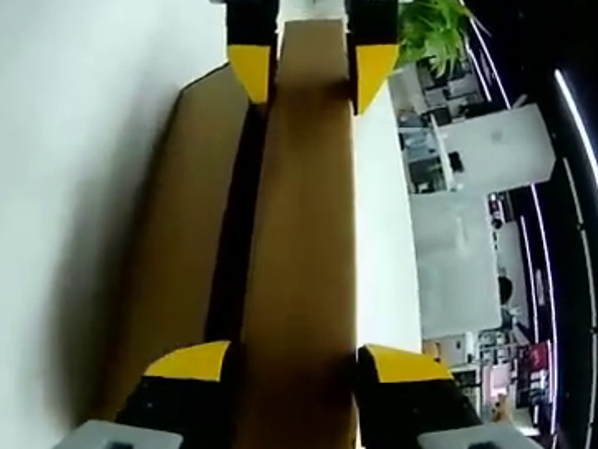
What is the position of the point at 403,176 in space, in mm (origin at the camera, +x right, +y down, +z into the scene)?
(318, -142, 1021)

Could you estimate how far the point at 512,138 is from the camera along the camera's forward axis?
458.5 centimetres

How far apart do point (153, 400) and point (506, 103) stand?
5.840m

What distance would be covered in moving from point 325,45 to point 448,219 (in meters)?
0.975

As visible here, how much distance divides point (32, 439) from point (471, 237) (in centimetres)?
112.9

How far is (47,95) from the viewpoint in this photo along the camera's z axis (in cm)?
16.8

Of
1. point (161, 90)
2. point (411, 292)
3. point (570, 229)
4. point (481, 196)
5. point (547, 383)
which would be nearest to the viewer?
point (161, 90)

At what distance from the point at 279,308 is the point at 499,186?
561.2 centimetres

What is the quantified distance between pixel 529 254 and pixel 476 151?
1.810 m

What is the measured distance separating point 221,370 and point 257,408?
0.022 metres

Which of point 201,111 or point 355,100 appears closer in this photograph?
point 355,100

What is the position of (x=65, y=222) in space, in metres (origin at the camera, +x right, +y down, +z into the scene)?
(-0.140, 0.002, 0.177)

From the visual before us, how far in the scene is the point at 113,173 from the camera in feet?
0.697

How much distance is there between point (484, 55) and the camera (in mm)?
4576

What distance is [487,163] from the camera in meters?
4.810

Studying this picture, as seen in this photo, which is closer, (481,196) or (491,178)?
(481,196)

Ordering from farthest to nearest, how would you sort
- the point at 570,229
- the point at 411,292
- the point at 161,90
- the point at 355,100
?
the point at 570,229, the point at 411,292, the point at 161,90, the point at 355,100

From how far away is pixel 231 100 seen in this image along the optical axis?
0.218 metres

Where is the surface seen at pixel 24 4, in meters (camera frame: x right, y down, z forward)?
(-0.187, -0.145, 0.144)

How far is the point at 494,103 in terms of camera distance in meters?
4.602

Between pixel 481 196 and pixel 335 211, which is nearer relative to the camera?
pixel 335 211

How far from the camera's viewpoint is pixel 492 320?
36.61 inches

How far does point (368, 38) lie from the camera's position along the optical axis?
14.7cm
